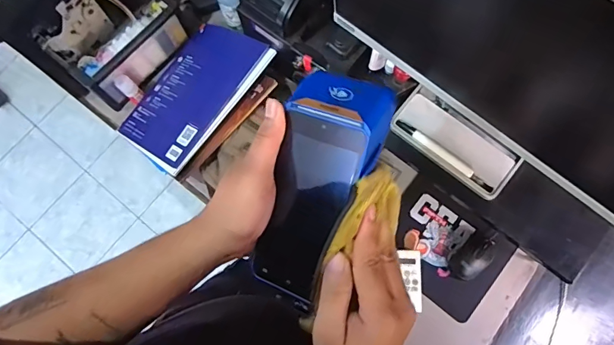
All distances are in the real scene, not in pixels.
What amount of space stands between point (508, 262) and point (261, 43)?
0.640m

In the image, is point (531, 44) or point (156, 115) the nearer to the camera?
point (531, 44)

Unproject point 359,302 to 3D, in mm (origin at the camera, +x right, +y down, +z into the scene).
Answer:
(42, 102, 324)

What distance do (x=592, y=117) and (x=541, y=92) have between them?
0.107 metres

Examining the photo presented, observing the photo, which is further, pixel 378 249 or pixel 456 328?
pixel 456 328

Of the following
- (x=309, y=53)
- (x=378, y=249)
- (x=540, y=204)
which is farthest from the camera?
(x=309, y=53)

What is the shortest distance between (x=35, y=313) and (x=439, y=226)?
0.667m

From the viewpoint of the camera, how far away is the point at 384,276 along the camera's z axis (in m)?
0.323

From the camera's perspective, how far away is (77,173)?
173.2 centimetres

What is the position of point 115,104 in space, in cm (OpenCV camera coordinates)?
(-39.6, -14.1, 87.8)

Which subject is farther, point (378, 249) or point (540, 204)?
point (540, 204)

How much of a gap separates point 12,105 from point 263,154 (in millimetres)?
1923

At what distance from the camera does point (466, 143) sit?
0.702m

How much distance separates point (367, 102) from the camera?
0.325m

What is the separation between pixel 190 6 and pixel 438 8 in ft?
1.782

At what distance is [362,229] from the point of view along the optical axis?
32.2 cm

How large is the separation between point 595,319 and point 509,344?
0.182m

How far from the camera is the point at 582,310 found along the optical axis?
2.737 ft

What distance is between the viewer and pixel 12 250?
1.642m

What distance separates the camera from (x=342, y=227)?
31.7 cm

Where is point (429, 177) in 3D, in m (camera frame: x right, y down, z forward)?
(0.247, 0.010, 0.827)

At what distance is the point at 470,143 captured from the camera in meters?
0.702

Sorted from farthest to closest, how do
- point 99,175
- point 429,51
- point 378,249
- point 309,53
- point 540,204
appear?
1. point 99,175
2. point 429,51
3. point 309,53
4. point 540,204
5. point 378,249
